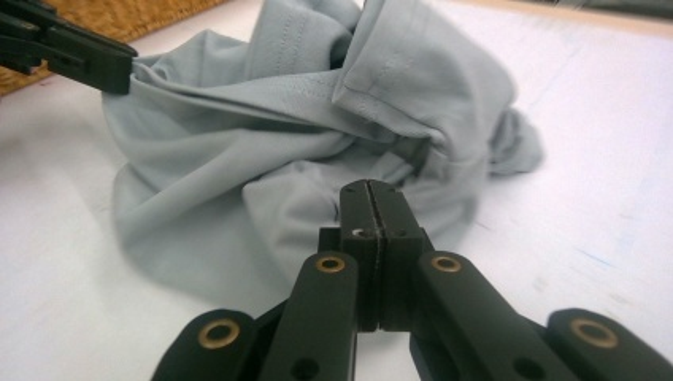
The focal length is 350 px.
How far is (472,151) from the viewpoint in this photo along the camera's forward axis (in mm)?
152

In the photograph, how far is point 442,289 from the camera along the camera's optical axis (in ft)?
0.209

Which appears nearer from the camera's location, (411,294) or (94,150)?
(411,294)

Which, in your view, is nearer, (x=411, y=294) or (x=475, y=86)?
(x=411, y=294)

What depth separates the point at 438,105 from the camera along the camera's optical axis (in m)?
0.148

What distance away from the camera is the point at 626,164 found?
19.1 centimetres

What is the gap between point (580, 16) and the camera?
1.068 ft

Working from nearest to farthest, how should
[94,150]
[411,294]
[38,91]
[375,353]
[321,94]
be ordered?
[411,294] < [375,353] < [321,94] < [94,150] < [38,91]

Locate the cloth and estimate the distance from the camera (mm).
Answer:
(262,119), 178 mm

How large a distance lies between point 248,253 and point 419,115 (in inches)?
4.10

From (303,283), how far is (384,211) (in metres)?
0.033

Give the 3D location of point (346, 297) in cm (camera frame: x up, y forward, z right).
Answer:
(-1.9, 6.2, 0.2)

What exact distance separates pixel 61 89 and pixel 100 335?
0.911ft

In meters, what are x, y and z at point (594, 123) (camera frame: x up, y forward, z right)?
(0.042, 0.217, 0.164)

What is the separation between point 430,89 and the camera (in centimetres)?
14.8

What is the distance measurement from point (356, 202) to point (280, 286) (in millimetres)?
78

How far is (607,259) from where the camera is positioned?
6.03 inches

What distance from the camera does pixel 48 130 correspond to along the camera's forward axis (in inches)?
10.72
